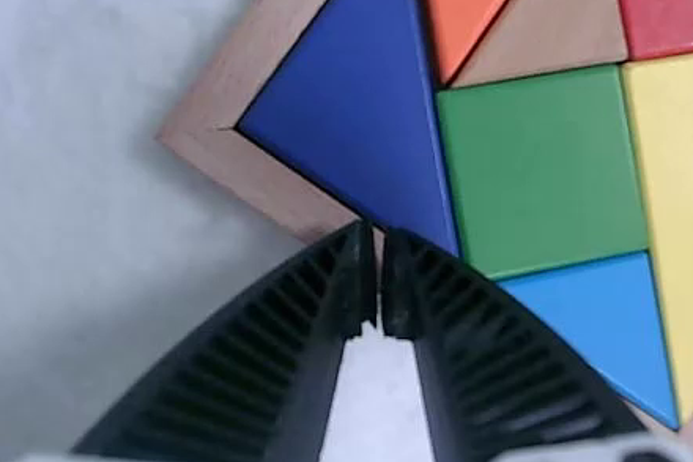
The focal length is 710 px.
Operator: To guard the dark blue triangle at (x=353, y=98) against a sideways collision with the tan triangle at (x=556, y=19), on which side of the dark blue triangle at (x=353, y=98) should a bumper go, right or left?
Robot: Right.
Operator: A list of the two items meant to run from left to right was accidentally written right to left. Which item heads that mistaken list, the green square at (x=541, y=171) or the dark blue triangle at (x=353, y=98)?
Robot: The green square.
